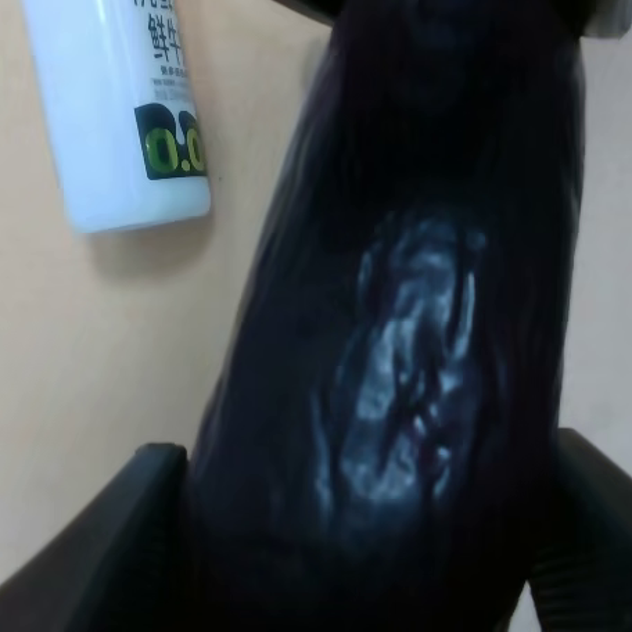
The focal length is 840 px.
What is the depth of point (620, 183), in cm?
30.6
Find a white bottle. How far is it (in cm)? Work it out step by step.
Position in the image: (103, 22)
Edges: (43, 104), (185, 76)
Size in pixels = sqrt((185 - 43)**2 + (104 - 76)**2) = 145 px
True size ~ 5.2 cm
Depth = focal length * true size / size in pixels = 840 * 5.2 / 145 = 30.1 cm
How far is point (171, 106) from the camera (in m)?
0.302
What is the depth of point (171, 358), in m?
0.371
